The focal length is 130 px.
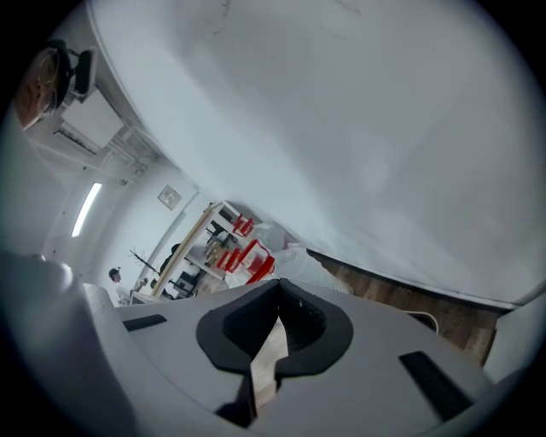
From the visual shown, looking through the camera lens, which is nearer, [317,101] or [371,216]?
[317,101]

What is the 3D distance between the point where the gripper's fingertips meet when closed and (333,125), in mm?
196

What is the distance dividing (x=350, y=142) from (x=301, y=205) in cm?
27.1

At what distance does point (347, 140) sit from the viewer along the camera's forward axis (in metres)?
0.153

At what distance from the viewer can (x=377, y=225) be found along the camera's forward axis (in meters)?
0.260

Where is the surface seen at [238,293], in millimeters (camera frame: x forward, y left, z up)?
(78, 27, -54)

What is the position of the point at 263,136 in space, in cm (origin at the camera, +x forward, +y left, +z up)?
(24.9, 3.1, 16.3)

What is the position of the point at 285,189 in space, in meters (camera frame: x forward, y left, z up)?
(0.385, -0.022, 0.076)

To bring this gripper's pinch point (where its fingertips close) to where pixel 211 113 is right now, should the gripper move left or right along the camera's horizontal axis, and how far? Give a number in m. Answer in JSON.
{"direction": "left", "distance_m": 0.166}

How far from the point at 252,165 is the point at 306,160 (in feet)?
0.638

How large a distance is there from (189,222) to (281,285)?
12.486ft

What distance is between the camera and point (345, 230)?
0.373 metres

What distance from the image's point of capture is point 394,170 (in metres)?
0.138

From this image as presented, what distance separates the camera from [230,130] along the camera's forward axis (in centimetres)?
28.5

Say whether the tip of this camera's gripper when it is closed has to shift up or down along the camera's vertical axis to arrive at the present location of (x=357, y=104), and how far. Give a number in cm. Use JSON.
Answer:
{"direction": "up", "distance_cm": 17.6}

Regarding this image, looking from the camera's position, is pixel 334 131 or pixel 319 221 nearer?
pixel 334 131

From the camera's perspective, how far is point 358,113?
112mm

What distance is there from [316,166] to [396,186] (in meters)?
0.145

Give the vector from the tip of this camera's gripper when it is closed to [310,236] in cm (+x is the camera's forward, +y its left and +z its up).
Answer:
(52.2, -16.7, -6.1)

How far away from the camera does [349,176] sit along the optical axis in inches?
8.12

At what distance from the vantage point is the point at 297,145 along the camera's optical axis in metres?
0.219

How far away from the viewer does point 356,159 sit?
0.554 feet

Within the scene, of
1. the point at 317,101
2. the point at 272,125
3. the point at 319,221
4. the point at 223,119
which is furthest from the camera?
the point at 319,221

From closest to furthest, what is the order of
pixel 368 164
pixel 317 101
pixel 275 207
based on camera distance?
pixel 317 101 → pixel 368 164 → pixel 275 207

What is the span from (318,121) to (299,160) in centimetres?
9.8

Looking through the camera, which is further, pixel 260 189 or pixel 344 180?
pixel 260 189

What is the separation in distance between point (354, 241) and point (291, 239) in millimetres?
505
